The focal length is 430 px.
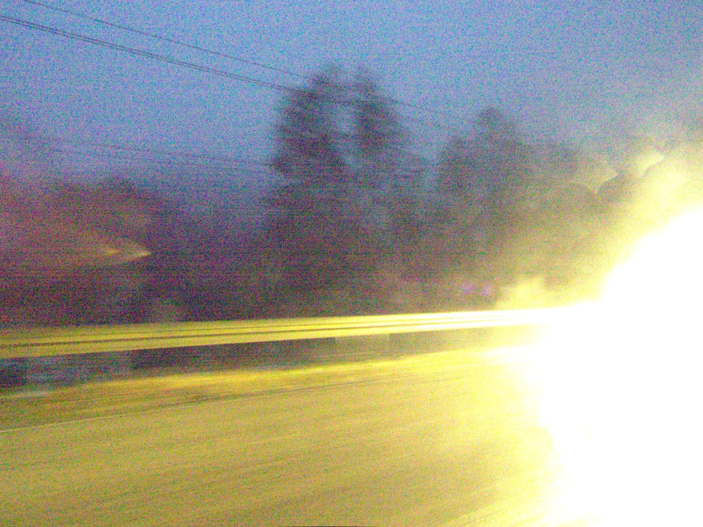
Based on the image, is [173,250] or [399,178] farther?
[399,178]

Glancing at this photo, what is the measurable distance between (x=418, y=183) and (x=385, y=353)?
13335 mm

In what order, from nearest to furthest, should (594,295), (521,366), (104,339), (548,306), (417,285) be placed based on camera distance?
(104,339) → (521,366) → (548,306) → (594,295) → (417,285)

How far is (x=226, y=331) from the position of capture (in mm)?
5811

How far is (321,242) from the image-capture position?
2589 cm

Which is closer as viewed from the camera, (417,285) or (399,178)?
(417,285)

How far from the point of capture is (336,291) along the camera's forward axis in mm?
27361

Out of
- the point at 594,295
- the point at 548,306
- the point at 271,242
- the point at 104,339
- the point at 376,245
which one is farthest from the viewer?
the point at 376,245

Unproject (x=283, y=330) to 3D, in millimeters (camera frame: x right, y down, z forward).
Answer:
(-997, 948, 6284)

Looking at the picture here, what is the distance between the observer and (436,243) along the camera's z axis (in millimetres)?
33590

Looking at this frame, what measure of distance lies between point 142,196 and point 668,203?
234 ft

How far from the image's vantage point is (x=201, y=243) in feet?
229

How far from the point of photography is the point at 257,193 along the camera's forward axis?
23091 millimetres

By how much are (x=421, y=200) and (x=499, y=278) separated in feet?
29.7

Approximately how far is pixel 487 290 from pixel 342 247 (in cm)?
1554

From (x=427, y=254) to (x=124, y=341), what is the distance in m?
26.9

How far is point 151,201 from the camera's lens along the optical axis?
70.2m

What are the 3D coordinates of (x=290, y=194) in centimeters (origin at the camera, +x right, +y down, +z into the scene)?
(-330, -360, 2330)

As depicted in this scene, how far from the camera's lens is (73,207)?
209ft

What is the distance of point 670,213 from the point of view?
4743 cm

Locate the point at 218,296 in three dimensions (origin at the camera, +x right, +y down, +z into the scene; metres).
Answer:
(-18.68, 4.43, 59.75)

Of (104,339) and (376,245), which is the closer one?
(104,339)

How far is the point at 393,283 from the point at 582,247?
54.3 ft
